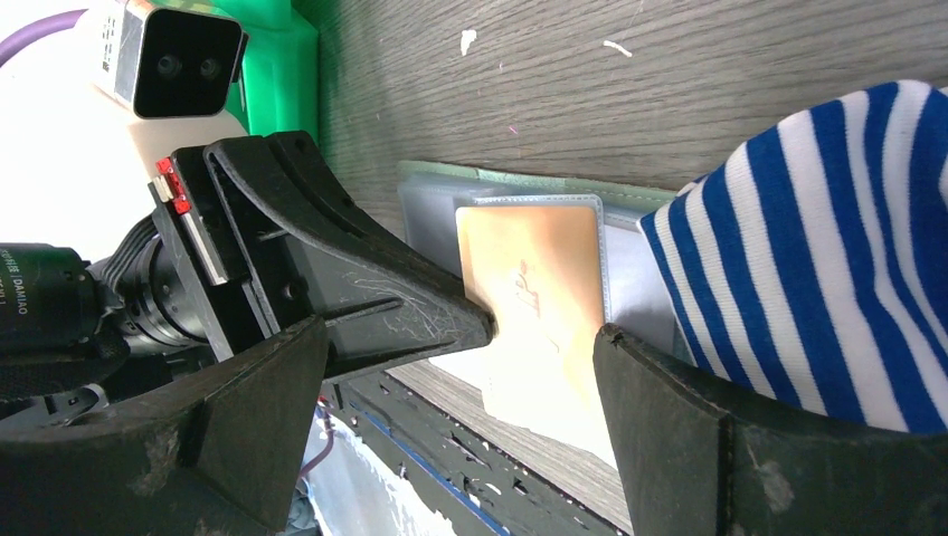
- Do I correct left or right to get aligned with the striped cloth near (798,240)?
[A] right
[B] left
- [A]
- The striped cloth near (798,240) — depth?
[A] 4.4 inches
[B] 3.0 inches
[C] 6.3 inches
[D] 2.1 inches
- [B]
